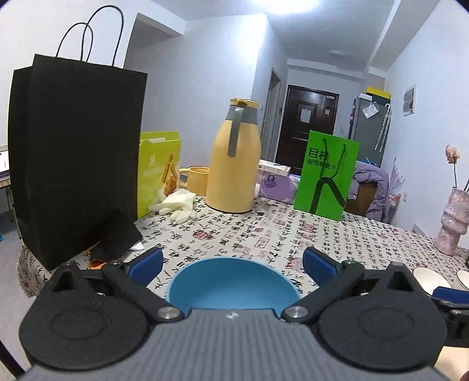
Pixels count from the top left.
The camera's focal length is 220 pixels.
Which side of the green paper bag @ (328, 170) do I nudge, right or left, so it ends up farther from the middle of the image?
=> left
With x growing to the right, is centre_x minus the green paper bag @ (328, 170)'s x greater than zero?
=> no
